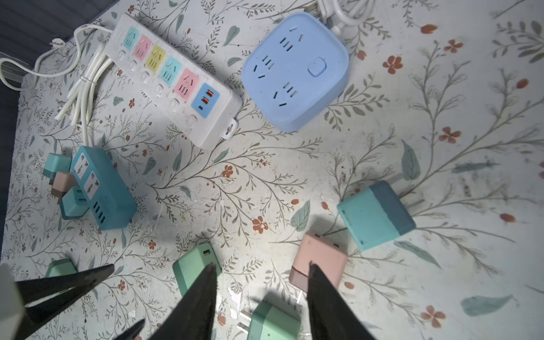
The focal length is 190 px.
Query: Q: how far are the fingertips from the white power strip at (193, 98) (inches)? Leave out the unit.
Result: 8.7
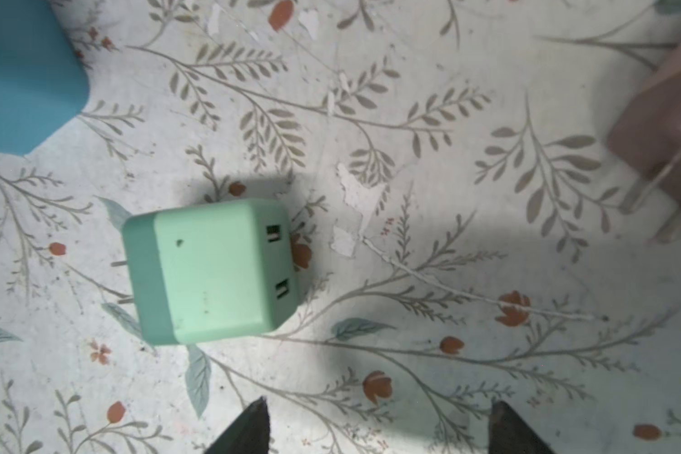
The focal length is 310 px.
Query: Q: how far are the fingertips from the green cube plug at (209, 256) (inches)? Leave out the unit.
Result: 2.7
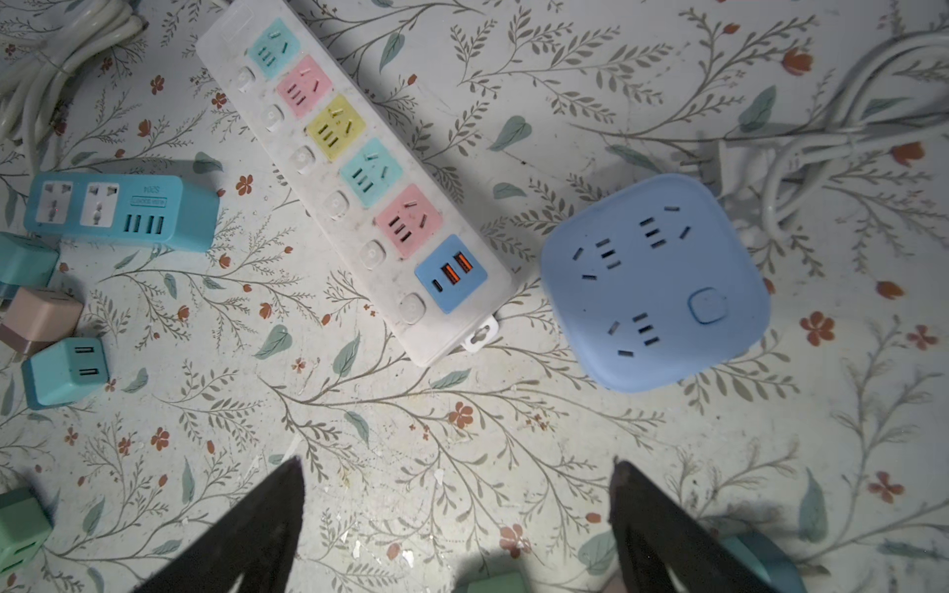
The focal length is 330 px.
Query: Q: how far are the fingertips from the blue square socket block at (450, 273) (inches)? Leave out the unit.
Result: 4.9
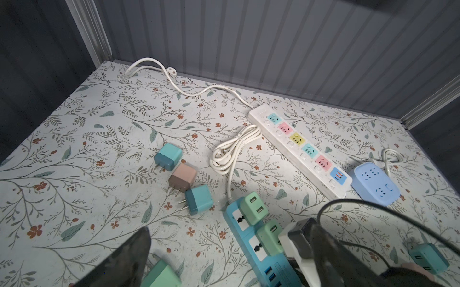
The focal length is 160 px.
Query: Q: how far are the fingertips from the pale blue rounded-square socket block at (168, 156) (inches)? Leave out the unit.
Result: 11.0
